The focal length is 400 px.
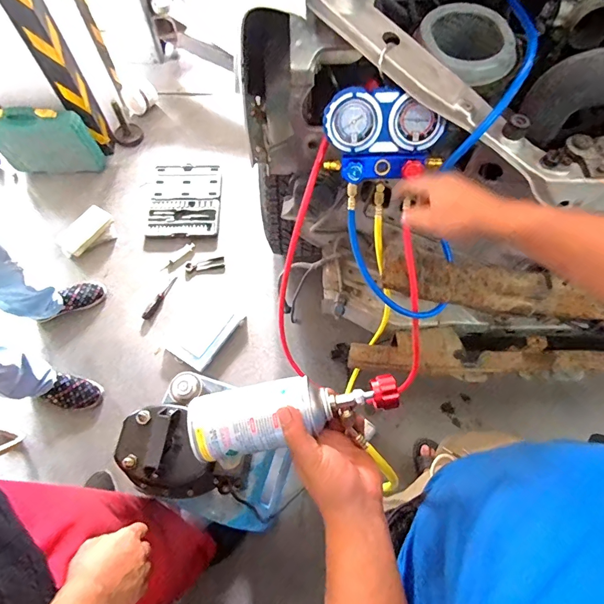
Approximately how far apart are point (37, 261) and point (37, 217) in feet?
0.78

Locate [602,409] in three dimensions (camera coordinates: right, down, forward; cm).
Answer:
(107.1, 38.1, 141.8)

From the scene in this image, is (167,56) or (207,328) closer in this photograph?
(207,328)

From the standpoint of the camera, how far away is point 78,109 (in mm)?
1628

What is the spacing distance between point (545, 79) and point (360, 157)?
320 mm

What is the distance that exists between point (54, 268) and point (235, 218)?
0.75 metres

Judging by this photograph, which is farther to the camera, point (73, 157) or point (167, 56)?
point (167, 56)

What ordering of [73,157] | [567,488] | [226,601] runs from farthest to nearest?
[73,157] → [226,601] → [567,488]

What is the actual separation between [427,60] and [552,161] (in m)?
0.21

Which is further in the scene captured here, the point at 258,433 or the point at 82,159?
the point at 82,159

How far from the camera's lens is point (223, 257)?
1.62 metres

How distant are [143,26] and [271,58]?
1.79 meters

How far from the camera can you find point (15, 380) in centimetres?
117.8

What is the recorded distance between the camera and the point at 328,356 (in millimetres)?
1442

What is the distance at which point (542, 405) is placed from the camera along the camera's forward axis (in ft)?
4.72

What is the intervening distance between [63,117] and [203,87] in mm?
834

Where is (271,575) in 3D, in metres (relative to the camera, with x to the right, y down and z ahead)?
(-0.096, 0.876, 1.273)

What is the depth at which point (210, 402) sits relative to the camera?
39.8 cm

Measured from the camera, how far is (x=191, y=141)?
1989mm

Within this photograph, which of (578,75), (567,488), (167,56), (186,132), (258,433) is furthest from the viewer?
(167,56)

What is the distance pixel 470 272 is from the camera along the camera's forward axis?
67.8cm

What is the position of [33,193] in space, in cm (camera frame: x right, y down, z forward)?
(-121.1, -48.9, 179.3)

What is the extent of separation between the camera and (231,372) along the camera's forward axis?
55.49 inches
